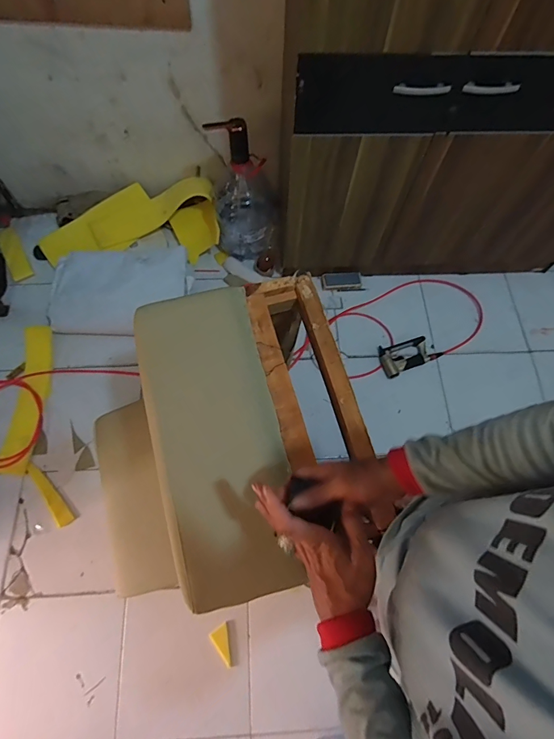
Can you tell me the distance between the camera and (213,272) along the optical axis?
1677 millimetres

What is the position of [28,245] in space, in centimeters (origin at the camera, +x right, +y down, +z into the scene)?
(-106.8, -53.3, 167.9)

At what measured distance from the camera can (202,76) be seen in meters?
1.305

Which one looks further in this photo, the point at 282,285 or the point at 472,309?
the point at 472,309

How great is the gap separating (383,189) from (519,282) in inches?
33.51

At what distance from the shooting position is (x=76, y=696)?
1158 mm

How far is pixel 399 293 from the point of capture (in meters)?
1.642

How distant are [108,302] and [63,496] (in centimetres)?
73.2

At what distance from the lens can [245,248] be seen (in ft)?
5.586

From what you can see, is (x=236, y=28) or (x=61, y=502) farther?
(x=61, y=502)

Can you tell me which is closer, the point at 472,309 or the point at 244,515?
the point at 244,515

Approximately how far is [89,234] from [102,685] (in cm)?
162.3

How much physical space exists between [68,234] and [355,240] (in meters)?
1.196

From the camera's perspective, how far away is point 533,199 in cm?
139.2

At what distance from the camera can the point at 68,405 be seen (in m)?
1.479

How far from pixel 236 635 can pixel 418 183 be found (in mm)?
1552

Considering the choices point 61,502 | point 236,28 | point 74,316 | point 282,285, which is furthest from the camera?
point 74,316

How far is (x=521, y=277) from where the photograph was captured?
169.3 centimetres

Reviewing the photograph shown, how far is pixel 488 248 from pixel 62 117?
1.734 m

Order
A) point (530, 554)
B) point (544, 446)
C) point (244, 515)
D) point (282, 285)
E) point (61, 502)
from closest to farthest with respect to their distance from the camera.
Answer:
point (530, 554) → point (544, 446) → point (244, 515) → point (282, 285) → point (61, 502)

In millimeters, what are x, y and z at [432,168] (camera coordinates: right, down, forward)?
(475, -614, 1196)

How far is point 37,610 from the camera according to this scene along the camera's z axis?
1.248 m

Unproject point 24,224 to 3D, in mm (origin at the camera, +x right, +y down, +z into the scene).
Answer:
(-1135, -652, 1757)
